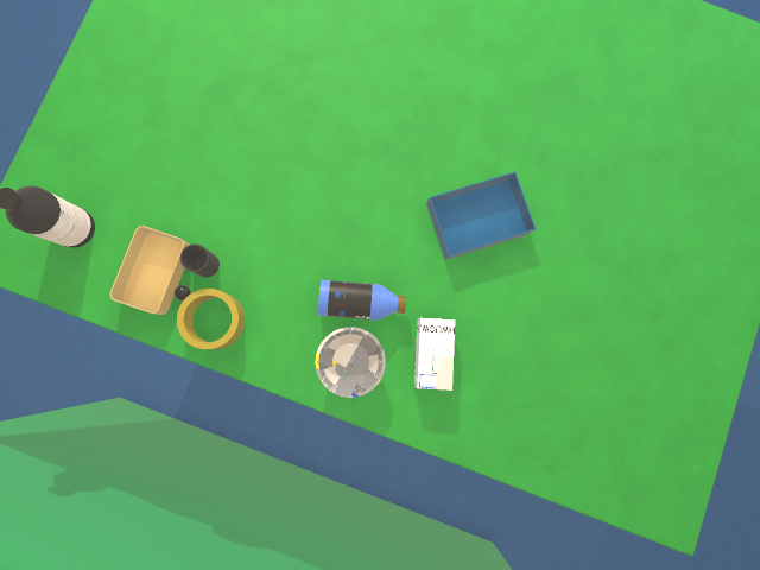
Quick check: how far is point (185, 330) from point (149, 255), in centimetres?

15.9 centimetres

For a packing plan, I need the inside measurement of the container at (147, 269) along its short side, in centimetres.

7.9 centimetres

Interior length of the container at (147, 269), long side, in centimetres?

12.6 centimetres

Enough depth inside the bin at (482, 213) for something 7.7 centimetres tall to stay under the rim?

no

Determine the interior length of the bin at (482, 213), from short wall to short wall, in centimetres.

15.2 centimetres

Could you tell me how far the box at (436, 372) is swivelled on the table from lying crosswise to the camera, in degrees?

87°

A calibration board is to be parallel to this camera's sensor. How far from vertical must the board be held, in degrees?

83°

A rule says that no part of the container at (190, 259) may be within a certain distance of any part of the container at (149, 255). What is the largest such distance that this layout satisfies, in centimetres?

1.1 centimetres

